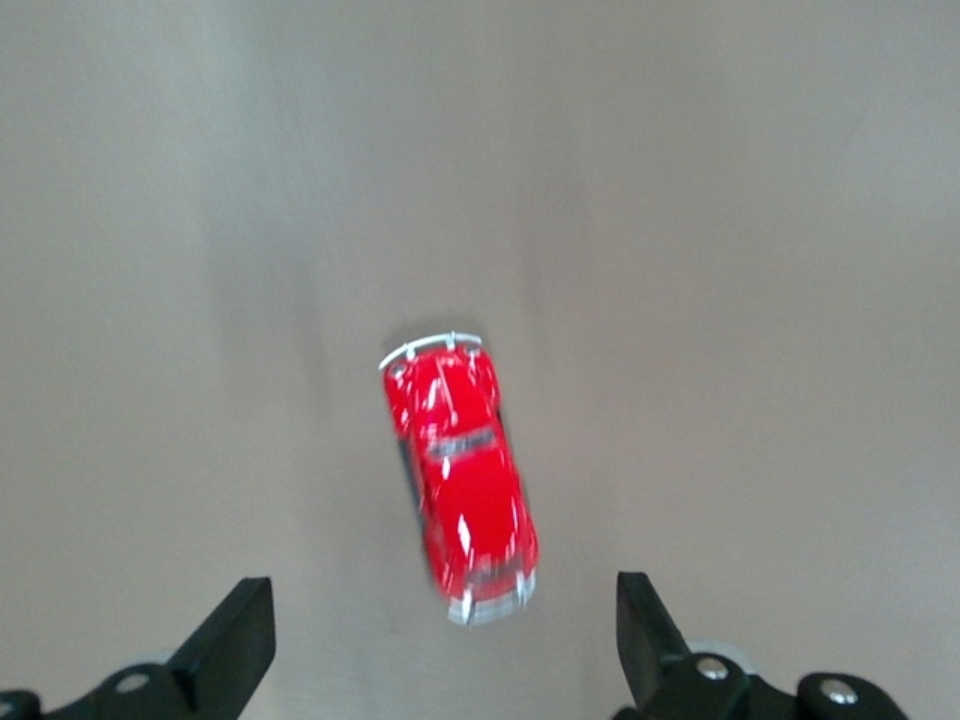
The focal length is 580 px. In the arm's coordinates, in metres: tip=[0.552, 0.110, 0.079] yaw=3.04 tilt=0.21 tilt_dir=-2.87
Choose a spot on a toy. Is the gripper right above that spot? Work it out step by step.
Toy: pixel (458, 477)
Spot straight below the gripper: (424, 518)
Offset right in the picture ≈ 0.012 m
Offset up in the picture ≈ 0.018 m
Picture right, in the arm's axes = (cos(yaw), sin(yaw)) = (cos(3.04), sin(3.04)) = (-0.995, 0.101)
Picture up, in the arm's axes = (-sin(yaw), cos(yaw)) = (-0.101, -0.995)
Move = offset right * picture right + offset up * picture up = 0.012 * (-0.995, 0.101) + 0.018 * (-0.101, -0.995) = (-0.014, -0.017) m
New position = tip + move = (0.552, 0.110) + (-0.014, -0.017) = (0.538, 0.093) m
Length of the move = sqrt((-0.014)^2 + (-0.017)^2) = 0.022 m
Lined up (within 0.02 m)? 0.022 >= 0.02, so no
